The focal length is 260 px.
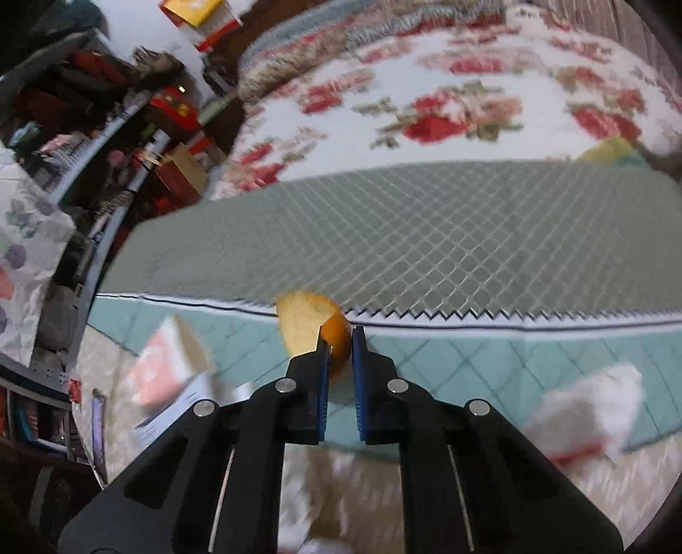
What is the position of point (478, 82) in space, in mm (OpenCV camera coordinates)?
(281, -389, 371)

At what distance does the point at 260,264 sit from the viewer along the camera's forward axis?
246 mm

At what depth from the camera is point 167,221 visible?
443 mm

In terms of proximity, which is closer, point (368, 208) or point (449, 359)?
point (449, 359)

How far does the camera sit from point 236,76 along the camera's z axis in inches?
55.65

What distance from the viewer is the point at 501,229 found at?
6.52 inches

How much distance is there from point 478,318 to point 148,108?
2084 mm

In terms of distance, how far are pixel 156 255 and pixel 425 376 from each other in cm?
45.2

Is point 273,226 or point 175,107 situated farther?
point 175,107

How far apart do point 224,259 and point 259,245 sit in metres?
0.050

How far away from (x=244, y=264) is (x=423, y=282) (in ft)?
0.583

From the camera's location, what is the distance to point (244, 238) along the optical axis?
0.924 feet

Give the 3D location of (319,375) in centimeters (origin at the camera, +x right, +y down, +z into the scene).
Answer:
(-0.7, 3.5, 8.6)

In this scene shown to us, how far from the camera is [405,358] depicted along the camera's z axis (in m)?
0.151

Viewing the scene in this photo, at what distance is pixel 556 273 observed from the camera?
0.434 feet

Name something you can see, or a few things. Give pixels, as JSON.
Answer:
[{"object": "curled orange peel", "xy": [313, 330]}]

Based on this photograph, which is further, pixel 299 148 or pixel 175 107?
pixel 175 107

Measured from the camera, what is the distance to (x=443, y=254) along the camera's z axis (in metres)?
0.176
